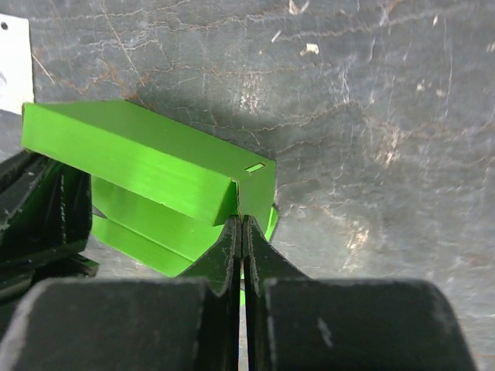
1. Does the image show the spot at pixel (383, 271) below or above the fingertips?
below
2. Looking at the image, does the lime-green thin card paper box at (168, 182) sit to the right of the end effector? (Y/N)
N
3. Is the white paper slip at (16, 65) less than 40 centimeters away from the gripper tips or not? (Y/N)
Y
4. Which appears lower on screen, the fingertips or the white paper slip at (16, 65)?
the fingertips
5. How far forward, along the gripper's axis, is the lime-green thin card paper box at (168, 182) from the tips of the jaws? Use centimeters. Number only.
1.0
